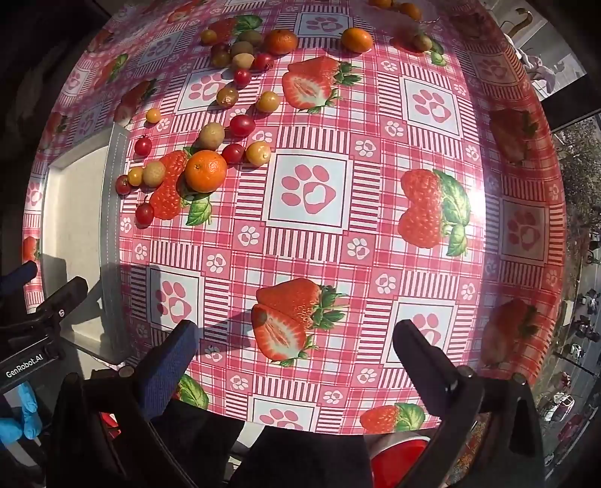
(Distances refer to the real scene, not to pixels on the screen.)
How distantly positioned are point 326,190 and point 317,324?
120 millimetres

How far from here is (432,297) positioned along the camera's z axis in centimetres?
19.2

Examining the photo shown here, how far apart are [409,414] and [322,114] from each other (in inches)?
13.17

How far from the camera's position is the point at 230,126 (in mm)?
186

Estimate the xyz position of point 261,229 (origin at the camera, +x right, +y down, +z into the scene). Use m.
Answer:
(-0.029, -0.024, 0.203)

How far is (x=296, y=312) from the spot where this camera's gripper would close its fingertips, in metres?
0.07

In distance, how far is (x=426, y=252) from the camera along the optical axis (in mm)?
191

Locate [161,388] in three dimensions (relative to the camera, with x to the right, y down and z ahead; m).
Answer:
(-0.049, 0.049, 0.065)

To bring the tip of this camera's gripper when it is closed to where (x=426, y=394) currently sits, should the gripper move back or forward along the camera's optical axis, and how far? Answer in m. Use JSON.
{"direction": "back", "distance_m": 0.063}

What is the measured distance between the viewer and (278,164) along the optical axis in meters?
0.20

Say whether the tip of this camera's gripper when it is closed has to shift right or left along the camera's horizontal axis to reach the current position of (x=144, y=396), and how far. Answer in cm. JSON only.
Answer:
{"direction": "left", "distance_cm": 5.1}

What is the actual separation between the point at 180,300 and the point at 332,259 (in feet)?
0.51

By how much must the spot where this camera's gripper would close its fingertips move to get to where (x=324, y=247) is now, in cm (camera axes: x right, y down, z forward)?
(2.5, -4.4, 6.9)

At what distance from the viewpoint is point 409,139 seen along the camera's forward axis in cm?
18.7

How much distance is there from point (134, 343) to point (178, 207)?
0.587 feet

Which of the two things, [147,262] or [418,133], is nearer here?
[418,133]

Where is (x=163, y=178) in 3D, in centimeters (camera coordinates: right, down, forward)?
(-13.4, -8.0, 20.1)

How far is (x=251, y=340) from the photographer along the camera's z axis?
8.24 inches

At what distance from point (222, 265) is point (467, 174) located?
0.27 m

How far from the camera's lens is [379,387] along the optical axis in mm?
197

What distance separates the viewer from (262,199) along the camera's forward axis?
0.20 meters

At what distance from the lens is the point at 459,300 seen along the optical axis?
18.8 centimetres

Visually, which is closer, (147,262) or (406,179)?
(406,179)

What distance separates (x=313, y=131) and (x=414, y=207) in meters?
0.12
